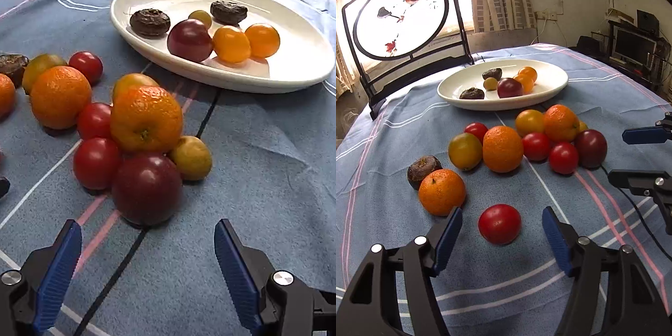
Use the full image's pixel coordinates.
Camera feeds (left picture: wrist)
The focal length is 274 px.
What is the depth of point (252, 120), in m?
0.199
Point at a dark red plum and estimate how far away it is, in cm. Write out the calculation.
Position in the image: (147, 188)
Edge pixels: (147, 153), (147, 226)
Apparent size = 226 - 153 = 73 px
Real size ≈ 3.9 cm
Distance = focal length · real size / apparent size = 274 · 3.9 / 73 = 14.6 cm
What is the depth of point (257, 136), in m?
0.189
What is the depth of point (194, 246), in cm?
14.4
